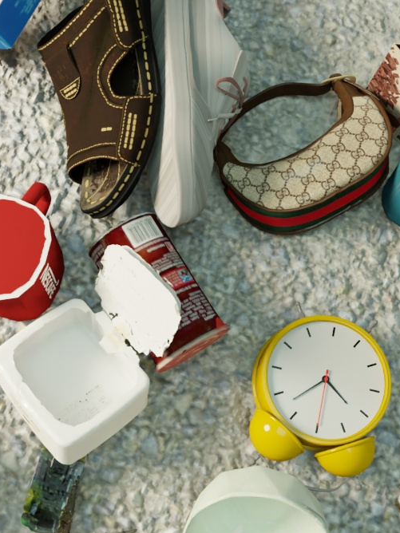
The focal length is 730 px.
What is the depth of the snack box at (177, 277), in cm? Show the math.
Opposite edges: (118, 225), (196, 354)
Physical span ≈ 12.9 cm
Apparent span = √((196 - 118)² + (354 - 225)²) = 151 px
Distance = focal length × physical span / apparent span = 730 × 12.9 / 151 = 62.4 cm
